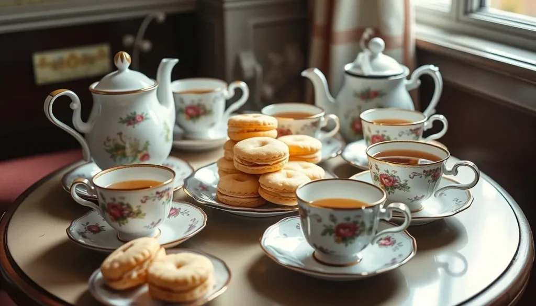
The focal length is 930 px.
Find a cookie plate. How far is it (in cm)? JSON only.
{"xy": [208, 194], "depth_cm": 105.0}
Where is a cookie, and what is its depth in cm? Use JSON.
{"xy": [180, 278], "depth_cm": 83.2}
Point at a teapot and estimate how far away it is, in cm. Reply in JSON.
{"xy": [371, 87], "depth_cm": 120.0}
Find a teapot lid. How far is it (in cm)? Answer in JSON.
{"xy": [123, 79], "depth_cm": 107.1}
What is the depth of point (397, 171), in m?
0.983
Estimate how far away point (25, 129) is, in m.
1.554
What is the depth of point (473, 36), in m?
1.395
